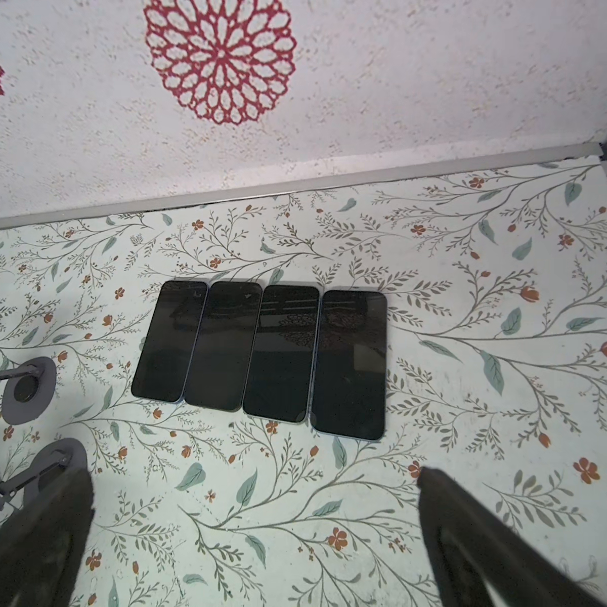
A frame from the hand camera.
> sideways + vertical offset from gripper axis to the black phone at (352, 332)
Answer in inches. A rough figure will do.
right by 4 in, down by 4 in
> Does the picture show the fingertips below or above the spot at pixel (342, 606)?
above
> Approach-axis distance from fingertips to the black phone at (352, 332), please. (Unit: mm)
247 mm
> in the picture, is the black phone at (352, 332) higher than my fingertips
yes
